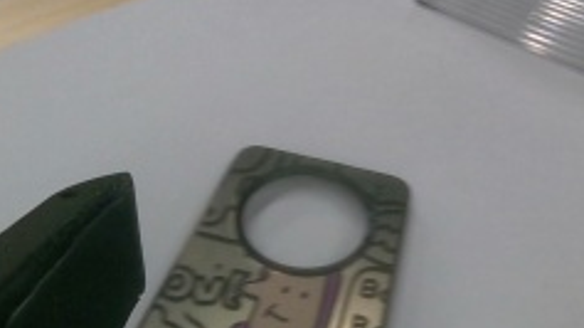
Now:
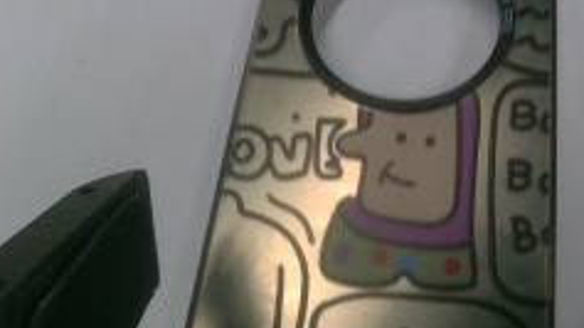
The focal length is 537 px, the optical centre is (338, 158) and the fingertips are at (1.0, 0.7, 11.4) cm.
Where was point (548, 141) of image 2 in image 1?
[383, 307]
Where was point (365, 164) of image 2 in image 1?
[257, 302]
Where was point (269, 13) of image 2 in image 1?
[218, 200]
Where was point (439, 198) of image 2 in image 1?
out of view
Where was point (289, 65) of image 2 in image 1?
[223, 233]
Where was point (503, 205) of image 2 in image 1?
out of view
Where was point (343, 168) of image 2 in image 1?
[242, 303]
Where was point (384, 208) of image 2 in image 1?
out of view
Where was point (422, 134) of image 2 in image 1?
[300, 290]
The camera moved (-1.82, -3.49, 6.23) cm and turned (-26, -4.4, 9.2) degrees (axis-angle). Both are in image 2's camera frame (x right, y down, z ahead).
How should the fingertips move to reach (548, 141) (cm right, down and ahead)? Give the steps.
Match in image 1: (383, 307)
Lens distortion: small
With the camera's turn undone = (383, 307) rotated by (26, 4.4, -9.2) degrees = (428, 47)
Parallax in x = 428 − 548 = -120 px
Pixels from centre = 428 − 338 = 90 px
Depth = (focal length × move right − pixels from centre × move ahead) / parallax = (537 × (-1.82) − 90 × 6.23) / (-120) = (-977.34 − 560.7) / (-120) = -1538.04 / (-120) = 12.8 cm
Right of the camera = (x − centre x) × depth / focal length = (548 − 338) × 12.8 / 537 = 5.0 cm
Down from the camera = (y − centre y) × depth / focal length = (141 − 158) × 12.8 / 537 = -0.4 cm
From the fingertips = (right, down, depth) − fingertips = (5.0, -0.4, 12.8) − (1.0, 0.7, 11.4) = (4.0, -1.1, 1.4) cm
Between the fingers? no
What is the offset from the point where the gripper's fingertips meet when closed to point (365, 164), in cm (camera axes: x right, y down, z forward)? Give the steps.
Match in image 1: (257, 302)
Lens distortion: small
With the camera's turn undone = (257, 302) rotated by (26, 4.4, -9.2) degrees = (304, 62)
Parallax in y = 62 − 164 = -102 px
Pixels from centre = 62 − 158 = -96 px
Depth = (focal length × move down − pixels from centre × move ahead) / parallax = (537 × (-3.49) − (-96) × 6.23) / (-102) = (-1874.13 − (-598.08)) / (-102) = -1276.05 / (-102) = 12.5 cm
Right of the camera = (x − centre x) × depth / focal length = (365 − 338) × 12.5 / 537 = 0.6 cm
Down from the camera = (y − centre y) × depth / focal length = (164 − 158) × 12.5 / 537 = 0.1 cm
From the fingertips = (right, down, depth) − fingertips = (0.6, 0.1, 12.5) − (1.0, 0.7, 11.4) = (-0.4, -0.6, 1.1) cm
Between the fingers? maybe
